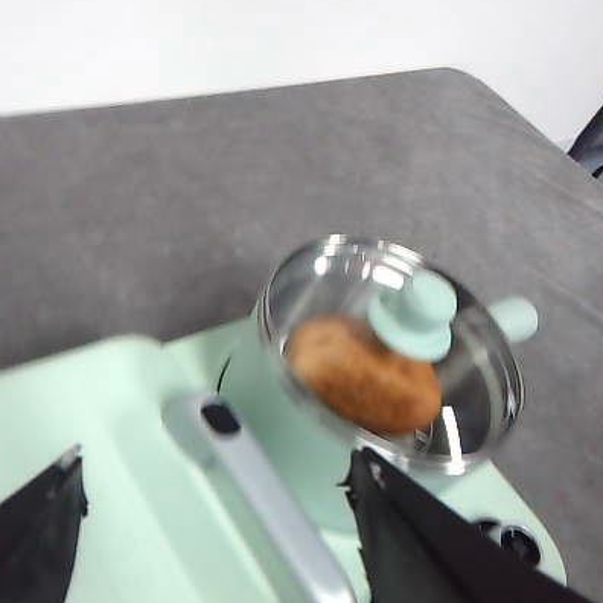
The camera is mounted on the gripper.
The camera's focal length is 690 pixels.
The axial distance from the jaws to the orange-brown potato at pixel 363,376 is 9.4 inches.
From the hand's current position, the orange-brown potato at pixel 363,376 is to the right.
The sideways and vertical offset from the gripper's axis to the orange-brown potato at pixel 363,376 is 3.1 inches to the right and 3.9 inches down.
